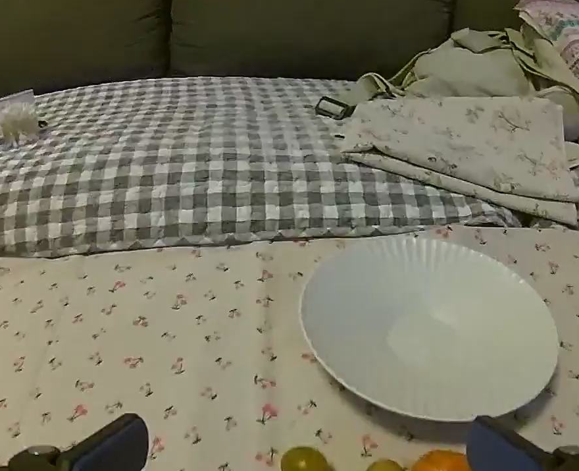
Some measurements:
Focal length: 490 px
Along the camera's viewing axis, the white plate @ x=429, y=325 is 0.415 meters out.
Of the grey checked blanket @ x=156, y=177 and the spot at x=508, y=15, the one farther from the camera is the spot at x=508, y=15.
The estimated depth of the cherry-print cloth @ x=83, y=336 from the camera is 0.413 meters.
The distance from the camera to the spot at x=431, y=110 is 0.690 meters.
